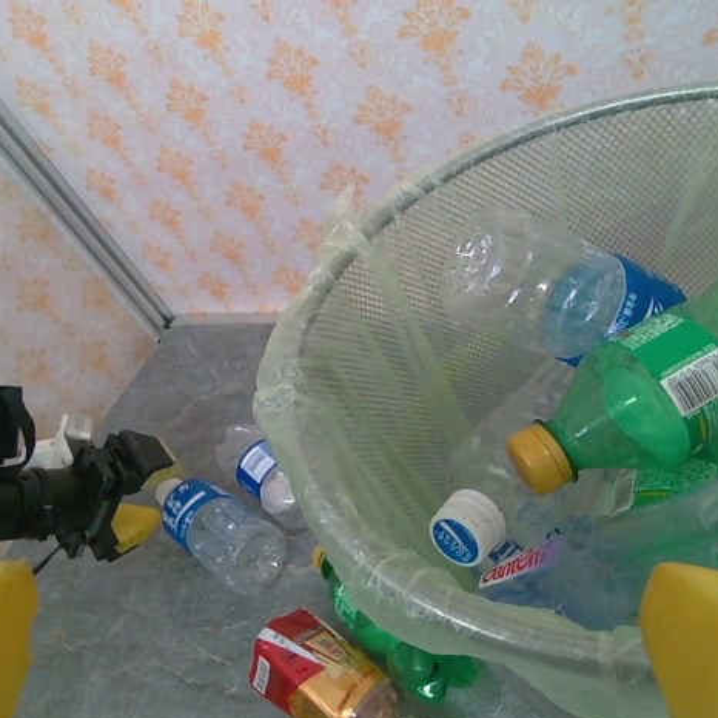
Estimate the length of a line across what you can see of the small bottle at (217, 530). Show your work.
Physical size ≈ 5.8 cm
Opposite edges: (198, 558), (238, 501)
Size in pixels = √((238 − 198)² + (558 − 501)²) = 70 px
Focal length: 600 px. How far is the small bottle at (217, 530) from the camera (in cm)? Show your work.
Distance from the camera = focal length × physical size ÷ size in pixels = 600 × 5.8 ÷ 70 = 49.7 cm
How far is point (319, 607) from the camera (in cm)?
49.3
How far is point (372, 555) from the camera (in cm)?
17.7
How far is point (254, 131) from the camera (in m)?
0.629
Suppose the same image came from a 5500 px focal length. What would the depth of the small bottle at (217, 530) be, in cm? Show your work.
Distance from the camera = focal length × physical size ÷ size in pixels = 5500 × 5.8 ÷ 70 = 455.7 cm
